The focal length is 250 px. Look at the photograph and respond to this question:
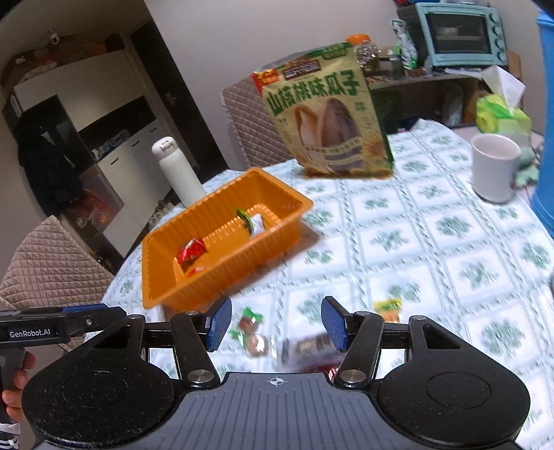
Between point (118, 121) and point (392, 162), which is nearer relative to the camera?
point (392, 162)

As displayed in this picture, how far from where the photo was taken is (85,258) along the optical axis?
87.1 centimetres

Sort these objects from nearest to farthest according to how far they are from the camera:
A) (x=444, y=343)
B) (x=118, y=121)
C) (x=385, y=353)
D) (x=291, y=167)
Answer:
(x=444, y=343), (x=385, y=353), (x=291, y=167), (x=118, y=121)

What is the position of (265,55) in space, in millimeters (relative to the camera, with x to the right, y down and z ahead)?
(-60, -918, 1061)

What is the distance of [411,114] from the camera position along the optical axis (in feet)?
3.760

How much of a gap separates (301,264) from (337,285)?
0.067 m

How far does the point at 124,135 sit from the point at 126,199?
76.9 cm

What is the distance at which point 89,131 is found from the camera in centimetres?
179.2

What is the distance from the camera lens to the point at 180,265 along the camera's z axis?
0.463 metres

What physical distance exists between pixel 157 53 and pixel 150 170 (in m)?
1.501

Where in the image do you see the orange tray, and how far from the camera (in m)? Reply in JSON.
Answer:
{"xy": [155, 273], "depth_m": 0.395}

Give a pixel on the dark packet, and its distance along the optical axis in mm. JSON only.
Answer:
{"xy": [311, 346], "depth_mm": 237}

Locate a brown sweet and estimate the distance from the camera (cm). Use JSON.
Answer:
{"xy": [258, 344], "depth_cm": 28.5}

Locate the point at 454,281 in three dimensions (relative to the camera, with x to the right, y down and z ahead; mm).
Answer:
(206, 50, 247)

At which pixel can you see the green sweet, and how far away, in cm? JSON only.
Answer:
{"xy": [251, 320], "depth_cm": 30.5}

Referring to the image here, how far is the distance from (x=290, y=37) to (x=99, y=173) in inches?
75.01

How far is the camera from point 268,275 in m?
0.370

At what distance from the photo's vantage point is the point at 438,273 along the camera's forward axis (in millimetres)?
264

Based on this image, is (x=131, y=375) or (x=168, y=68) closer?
(x=131, y=375)

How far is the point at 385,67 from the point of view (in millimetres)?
808

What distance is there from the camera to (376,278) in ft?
0.980
